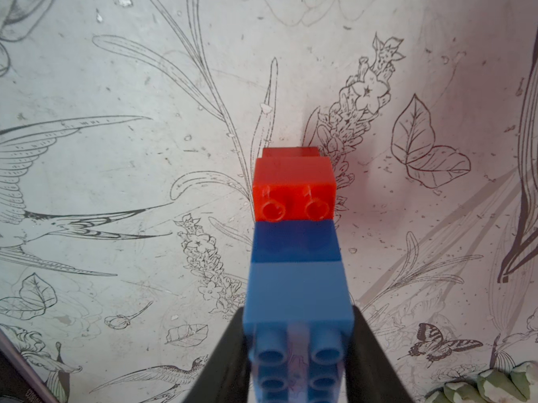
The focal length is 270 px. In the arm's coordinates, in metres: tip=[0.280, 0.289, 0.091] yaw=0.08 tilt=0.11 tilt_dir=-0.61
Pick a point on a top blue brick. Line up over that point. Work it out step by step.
Top blue brick: at (298, 291)
Going straight down, the gripper lands at: (298, 323)
Error right in the image ≈ -0.001 m
Error up in the image ≈ 0.018 m
Image right, in the arm's axes = (cos(yaw), sin(yaw)) = (cos(0.08), sin(0.08)) = (0.997, 0.080)
Image up, in the arm's axes = (-sin(yaw), cos(yaw)) = (-0.080, 0.997)
Move = error right × image right + error up × image up = -0.001 × (0.997, 0.080) + 0.018 × (-0.080, 0.997) = (-0.002, 0.018) m
Goal = tip + move = (0.280, 0.289) + (-0.002, 0.018) = (0.278, 0.307) m
Distance to move = √((-0.002)² + 0.018²) = 0.018 m
Lined up already (within 0.02 m)? 0.018 < 0.02, so yes
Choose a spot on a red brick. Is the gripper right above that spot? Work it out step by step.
Red brick: at (294, 191)
Going straight down, the gripper lands at: (298, 323)
Error right in the image ≈ 0.001 m
Error up in the image ≈ 0.033 m
Image right, in the arm's axes = (cos(yaw), sin(yaw)) = (cos(0.08), sin(0.08)) = (0.997, 0.080)
Image up, in the arm's axes = (-sin(yaw), cos(yaw)) = (-0.080, 0.997)
Move = error right × image right + error up × image up = 0.001 × (0.997, 0.080) + 0.033 × (-0.080, 0.997) = (-0.002, 0.033) m
Goal = tip + move = (0.280, 0.289) + (-0.002, 0.033) = (0.278, 0.322) m
Distance to move = √((-0.002)² + 0.033²) = 0.033 m
Lined up (within 0.02 m)? 0.033 ≥ 0.02, so no
